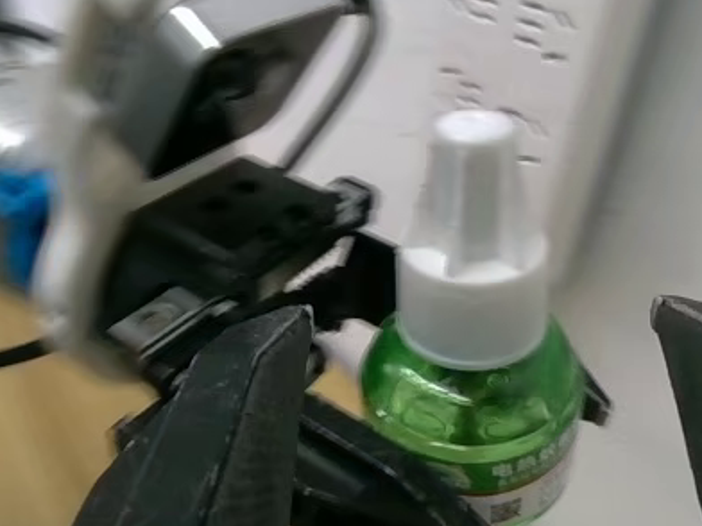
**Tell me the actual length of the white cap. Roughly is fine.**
around 5 cm

